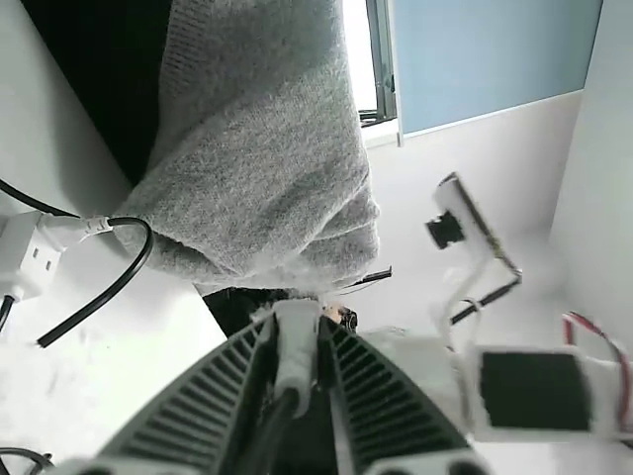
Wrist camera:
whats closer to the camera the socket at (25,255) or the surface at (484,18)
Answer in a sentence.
Comparing the socket at (25,255) and the surface at (484,18), the smaller distance from the camera belongs to the socket at (25,255).
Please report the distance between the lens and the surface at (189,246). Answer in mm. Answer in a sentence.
The depth of the surface at (189,246) is 381 mm.
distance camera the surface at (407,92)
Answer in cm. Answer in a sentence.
The range from the camera to the surface at (407,92) is 228.1 cm.
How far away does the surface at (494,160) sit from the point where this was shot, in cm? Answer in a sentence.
The range from the camera to the surface at (494,160) is 267.6 cm.
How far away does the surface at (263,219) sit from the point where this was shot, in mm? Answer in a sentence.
Measured from the camera, the surface at (263,219) is 398 mm away.
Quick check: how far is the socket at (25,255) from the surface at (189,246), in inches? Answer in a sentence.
The straight-line distance between the socket at (25,255) and the surface at (189,246) is 5.1 in.
